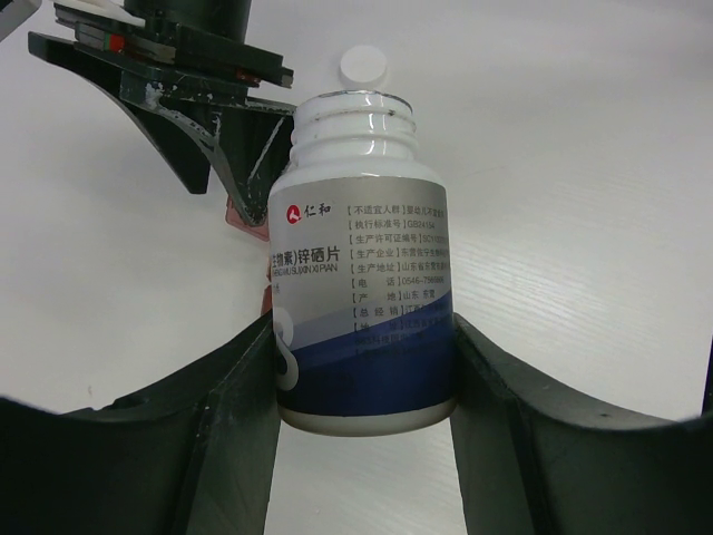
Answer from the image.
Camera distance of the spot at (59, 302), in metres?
0.318
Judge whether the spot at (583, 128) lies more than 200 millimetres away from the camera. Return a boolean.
True
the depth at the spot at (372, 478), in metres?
0.270
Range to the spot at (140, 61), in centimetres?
17.1
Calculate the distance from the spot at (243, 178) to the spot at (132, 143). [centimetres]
18.0
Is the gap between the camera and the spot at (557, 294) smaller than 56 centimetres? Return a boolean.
True
